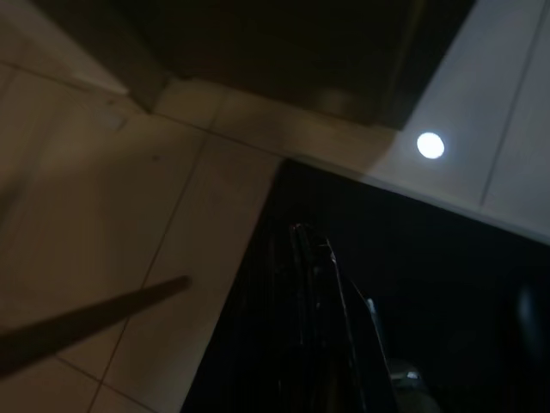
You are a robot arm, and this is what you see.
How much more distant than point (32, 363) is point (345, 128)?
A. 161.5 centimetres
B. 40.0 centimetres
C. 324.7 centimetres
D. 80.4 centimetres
B.

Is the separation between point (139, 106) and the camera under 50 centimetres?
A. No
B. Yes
A.

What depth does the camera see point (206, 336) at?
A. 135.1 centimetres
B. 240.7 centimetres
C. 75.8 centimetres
C.

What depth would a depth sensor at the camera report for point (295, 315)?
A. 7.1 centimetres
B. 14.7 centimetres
A.

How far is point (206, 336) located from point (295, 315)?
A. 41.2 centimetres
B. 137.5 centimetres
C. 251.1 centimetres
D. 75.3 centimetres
D.

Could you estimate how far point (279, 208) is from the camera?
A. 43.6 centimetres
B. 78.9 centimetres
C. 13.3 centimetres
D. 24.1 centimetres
B.

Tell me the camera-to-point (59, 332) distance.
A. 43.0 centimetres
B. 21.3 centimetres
A.

